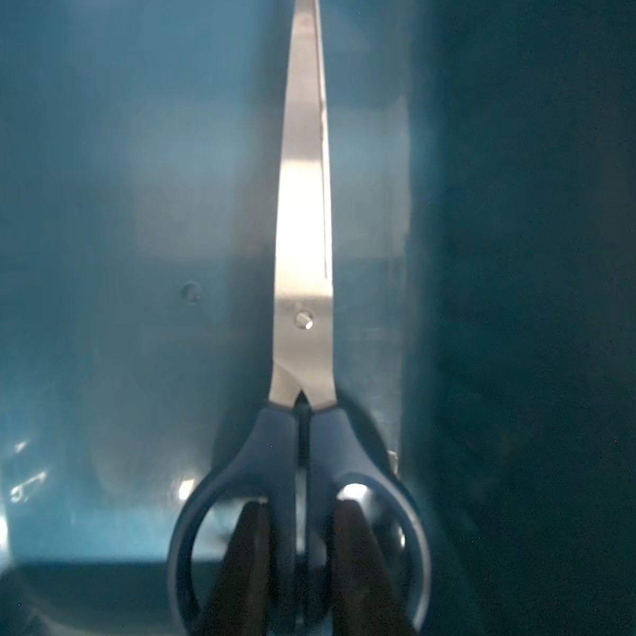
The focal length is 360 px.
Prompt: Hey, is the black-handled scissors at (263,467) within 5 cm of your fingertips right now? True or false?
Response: True

